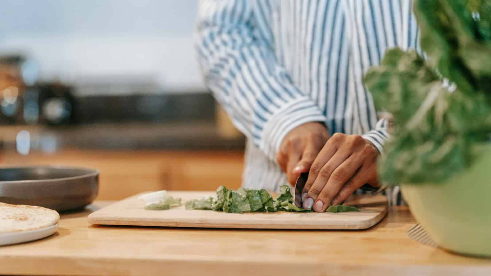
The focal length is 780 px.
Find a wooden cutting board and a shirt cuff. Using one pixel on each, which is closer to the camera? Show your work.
Wooden cutting board: at (240, 221), depth ≈ 94.4 cm
Shirt cuff: at (288, 123), depth ≈ 123.4 cm
Compare the depths: 94.4 < 123.4
Closer to the camera: wooden cutting board
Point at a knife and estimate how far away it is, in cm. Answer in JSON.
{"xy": [300, 188], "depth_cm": 105.1}
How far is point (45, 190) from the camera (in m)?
1.003
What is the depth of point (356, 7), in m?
1.266
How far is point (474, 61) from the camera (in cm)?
75.7
